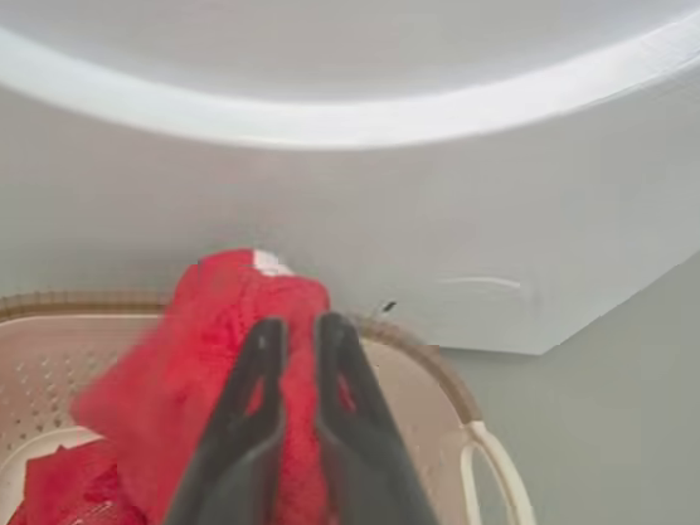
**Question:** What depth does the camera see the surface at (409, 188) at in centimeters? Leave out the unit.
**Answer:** 33.0

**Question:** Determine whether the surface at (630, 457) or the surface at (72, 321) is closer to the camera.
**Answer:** surface at (72, 321)

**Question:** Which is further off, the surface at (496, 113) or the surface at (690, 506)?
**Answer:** surface at (690, 506)

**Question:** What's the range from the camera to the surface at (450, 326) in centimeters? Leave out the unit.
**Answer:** 47.8

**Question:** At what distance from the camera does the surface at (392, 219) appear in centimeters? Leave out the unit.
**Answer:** 35.3

